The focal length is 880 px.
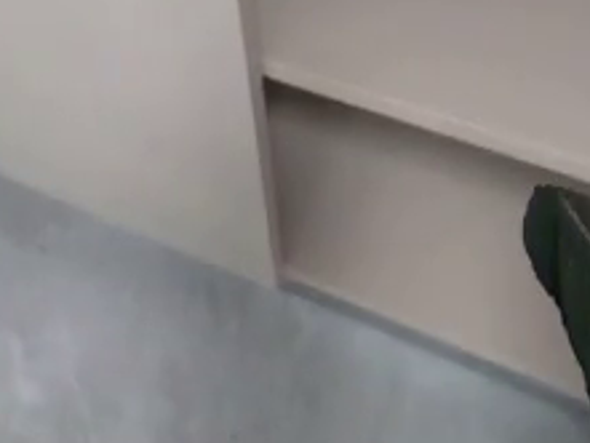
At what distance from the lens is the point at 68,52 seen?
60.9 centimetres

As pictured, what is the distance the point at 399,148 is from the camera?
2.806 feet

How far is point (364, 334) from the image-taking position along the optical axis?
905 mm

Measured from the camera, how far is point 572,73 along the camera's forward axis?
56.2cm

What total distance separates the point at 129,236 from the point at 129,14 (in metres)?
0.46

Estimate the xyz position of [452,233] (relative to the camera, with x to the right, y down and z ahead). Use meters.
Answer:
(0.136, 0.010, 0.817)

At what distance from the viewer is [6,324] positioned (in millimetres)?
923

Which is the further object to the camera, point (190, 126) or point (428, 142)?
point (428, 142)

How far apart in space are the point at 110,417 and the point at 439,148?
41.6cm

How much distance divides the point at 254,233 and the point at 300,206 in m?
0.12

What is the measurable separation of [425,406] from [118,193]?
1.171ft

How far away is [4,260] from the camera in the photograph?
3.138ft

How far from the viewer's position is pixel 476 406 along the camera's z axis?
0.87 meters

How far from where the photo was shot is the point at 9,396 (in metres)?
0.89

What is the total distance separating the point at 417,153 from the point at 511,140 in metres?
0.31

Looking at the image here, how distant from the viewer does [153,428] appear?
0.87m

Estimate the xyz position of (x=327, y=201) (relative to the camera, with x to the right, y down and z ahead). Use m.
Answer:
(0.027, -0.019, 0.836)

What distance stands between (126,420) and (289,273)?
9.19 inches

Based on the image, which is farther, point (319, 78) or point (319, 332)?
point (319, 332)

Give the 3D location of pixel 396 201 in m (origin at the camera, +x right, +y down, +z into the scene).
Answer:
(0.089, -0.019, 0.832)

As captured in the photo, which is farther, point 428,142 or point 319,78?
point 428,142
